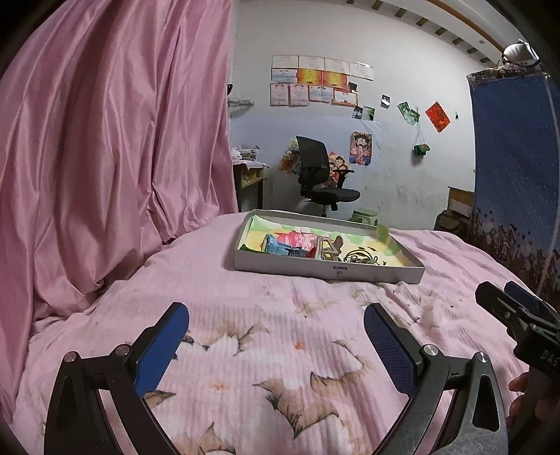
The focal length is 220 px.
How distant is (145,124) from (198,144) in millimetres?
531

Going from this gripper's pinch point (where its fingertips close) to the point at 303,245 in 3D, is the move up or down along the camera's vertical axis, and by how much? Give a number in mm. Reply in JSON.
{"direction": "up", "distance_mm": 31}

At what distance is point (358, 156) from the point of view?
2067 mm

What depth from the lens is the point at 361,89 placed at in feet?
5.878

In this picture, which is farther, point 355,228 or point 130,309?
point 355,228

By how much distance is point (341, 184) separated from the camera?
2.072m

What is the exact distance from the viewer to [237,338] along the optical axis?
16.9 cm

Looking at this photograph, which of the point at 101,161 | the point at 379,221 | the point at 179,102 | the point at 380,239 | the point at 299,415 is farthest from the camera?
the point at 379,221

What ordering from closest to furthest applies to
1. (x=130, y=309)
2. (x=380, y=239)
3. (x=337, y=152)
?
(x=130, y=309)
(x=380, y=239)
(x=337, y=152)

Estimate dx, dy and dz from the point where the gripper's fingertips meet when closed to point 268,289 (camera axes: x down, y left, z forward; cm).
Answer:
(2.3, 1.0, 14.0)

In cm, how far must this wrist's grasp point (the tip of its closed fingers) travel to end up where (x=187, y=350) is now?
9.0

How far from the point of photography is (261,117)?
2.004 meters

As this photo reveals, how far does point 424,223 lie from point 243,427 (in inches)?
112.63

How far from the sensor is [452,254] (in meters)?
0.450

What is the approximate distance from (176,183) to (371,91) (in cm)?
227.1

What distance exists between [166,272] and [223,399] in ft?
0.693

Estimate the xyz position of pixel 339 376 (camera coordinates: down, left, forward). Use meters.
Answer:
(0.100, -0.047, 0.135)

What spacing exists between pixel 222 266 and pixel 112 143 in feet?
1.228

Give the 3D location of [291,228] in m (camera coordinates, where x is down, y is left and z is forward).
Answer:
(-0.040, -0.036, 0.537)

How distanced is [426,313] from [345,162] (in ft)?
7.133

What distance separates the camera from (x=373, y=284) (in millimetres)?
328

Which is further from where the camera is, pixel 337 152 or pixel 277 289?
pixel 337 152

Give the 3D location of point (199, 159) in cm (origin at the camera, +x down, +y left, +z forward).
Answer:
(-44.0, 40.1, 101.0)

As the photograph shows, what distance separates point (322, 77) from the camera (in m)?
1.787

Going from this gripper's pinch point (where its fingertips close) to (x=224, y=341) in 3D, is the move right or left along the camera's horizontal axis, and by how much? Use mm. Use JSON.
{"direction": "left", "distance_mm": 44}

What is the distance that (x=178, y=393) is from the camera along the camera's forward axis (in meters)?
0.111
